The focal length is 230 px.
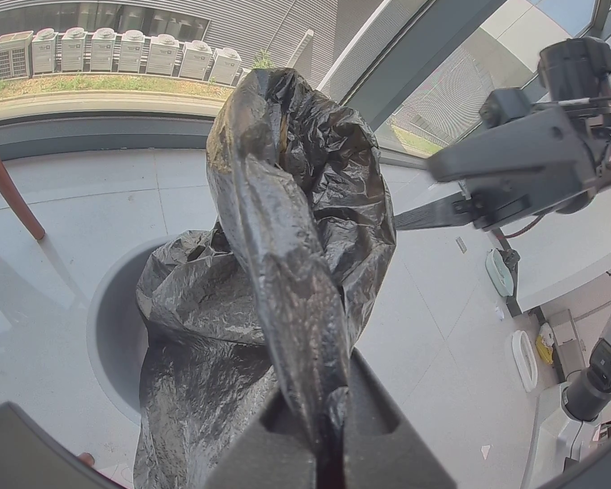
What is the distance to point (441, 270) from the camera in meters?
1.075

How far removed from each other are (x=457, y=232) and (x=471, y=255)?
0.190 m

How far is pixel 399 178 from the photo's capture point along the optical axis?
1.332 metres

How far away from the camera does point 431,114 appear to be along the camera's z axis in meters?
1.122

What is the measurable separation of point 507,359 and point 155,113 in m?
2.130

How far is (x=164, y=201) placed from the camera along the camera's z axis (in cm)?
51.4

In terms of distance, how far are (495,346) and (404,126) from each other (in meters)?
1.420

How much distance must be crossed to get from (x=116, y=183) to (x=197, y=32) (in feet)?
1.331

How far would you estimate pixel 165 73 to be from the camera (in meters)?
0.447

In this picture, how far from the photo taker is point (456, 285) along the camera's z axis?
1103 millimetres

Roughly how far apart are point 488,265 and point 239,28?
2.090 metres

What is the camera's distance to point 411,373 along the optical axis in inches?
26.12

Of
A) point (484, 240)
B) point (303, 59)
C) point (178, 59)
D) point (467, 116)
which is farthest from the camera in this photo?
point (484, 240)

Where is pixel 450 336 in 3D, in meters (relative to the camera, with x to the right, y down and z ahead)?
(0.622, 0.410, 0.874)

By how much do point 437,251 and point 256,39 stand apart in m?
1.231

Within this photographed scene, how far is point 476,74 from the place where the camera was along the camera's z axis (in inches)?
34.85

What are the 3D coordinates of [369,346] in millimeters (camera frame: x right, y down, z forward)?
(181, 300, 636)

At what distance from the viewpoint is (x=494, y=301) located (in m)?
1.341

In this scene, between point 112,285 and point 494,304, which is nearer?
point 112,285

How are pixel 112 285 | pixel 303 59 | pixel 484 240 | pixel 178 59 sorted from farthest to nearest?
pixel 484 240 → pixel 303 59 → pixel 178 59 → pixel 112 285

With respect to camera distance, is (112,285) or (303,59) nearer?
(112,285)

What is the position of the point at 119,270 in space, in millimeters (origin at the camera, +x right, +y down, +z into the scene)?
(-196, 31, 210)

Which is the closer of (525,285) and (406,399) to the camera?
(406,399)
